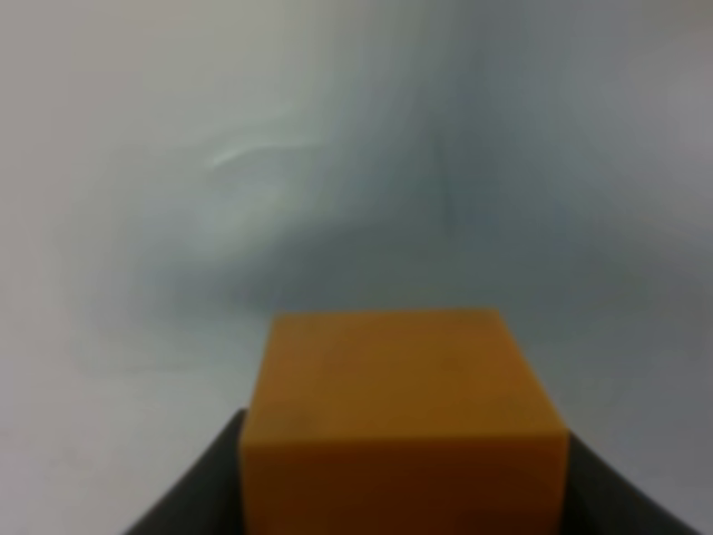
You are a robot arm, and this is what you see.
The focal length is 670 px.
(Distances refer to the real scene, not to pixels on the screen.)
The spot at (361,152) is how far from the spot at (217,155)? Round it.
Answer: My estimate is 4 centimeters.
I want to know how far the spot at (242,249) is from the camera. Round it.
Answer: 18 centimeters, roughly.
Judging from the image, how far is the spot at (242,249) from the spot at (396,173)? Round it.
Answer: It comes to 5 centimeters.
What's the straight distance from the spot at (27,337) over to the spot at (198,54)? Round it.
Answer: Just about 9 centimeters.
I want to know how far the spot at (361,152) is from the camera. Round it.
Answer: Around 17 centimeters.
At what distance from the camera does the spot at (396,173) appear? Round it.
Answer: 17 centimeters from the camera.
